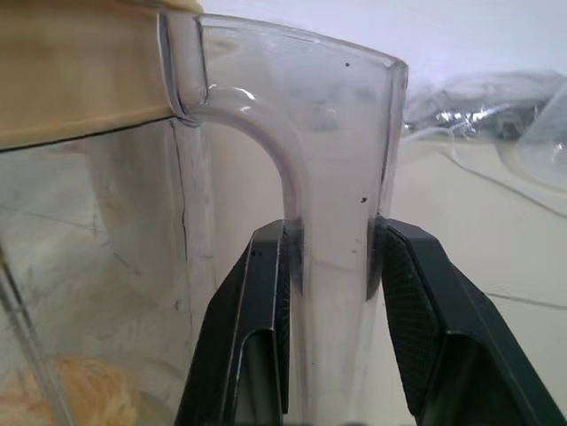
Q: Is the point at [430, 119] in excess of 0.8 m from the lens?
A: No
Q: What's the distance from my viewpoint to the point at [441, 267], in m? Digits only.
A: 0.07
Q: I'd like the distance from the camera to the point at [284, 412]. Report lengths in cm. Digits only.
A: 7
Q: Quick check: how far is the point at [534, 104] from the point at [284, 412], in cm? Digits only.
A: 43
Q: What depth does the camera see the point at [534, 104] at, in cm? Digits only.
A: 37
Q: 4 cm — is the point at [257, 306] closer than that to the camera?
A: No
